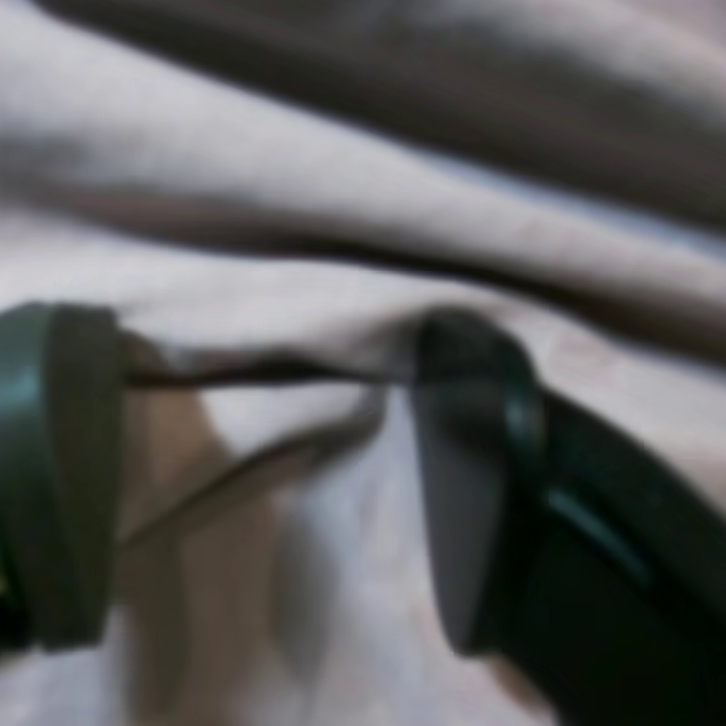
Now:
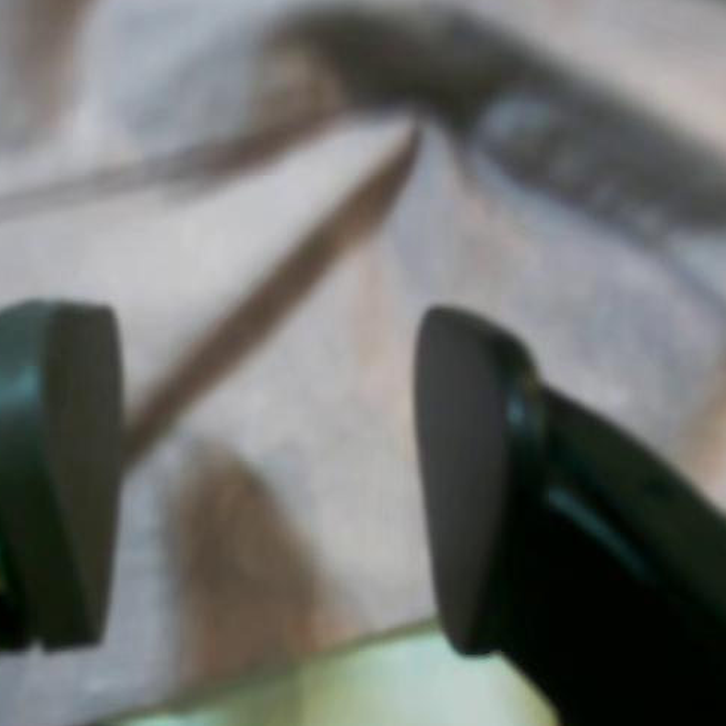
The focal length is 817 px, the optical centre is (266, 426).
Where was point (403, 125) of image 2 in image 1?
hidden
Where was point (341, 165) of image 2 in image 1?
hidden
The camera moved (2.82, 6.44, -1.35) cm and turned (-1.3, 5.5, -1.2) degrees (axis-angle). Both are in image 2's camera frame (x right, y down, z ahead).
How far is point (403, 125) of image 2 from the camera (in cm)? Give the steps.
Match in image 1: hidden, so can't triangulate
Depth ≈ 14.2 cm
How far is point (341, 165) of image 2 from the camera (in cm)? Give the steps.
Match in image 1: hidden, so can't triangulate
Depth ≈ 14.1 cm
